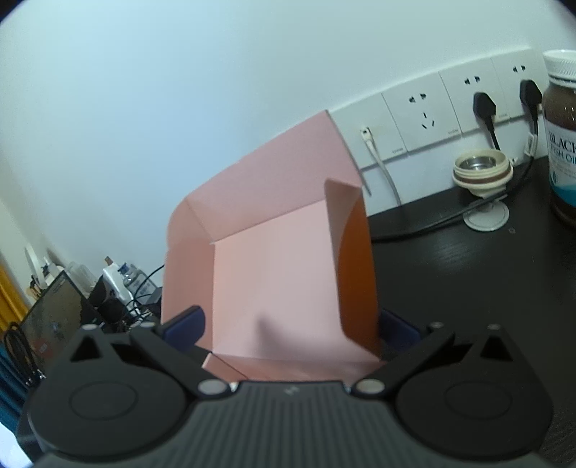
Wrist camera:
### Verify: the lid at (x=273, y=273) has smaller depth from the camera than the surface at (x=231, y=19). Write 1 for yes and 0 for no.
1

### Verify: the surface at (x=178, y=29) has smaller depth from the camera than the surface at (x=104, y=156). Write 1 for yes and 0 for no.
1

### Verify: the surface at (x=190, y=377) has smaller depth from the camera than the surface at (x=423, y=151). Write 1 for yes and 0 for no.
1

### Find the depth of the surface at (x=485, y=302). Round it. Use a full sentence.
Looking through the camera, the surface at (x=485, y=302) is about 17 cm away.

### Is the separation between the surface at (x=313, y=163) and the camera under 32 cm? Write 1 for yes and 0 for no.
1

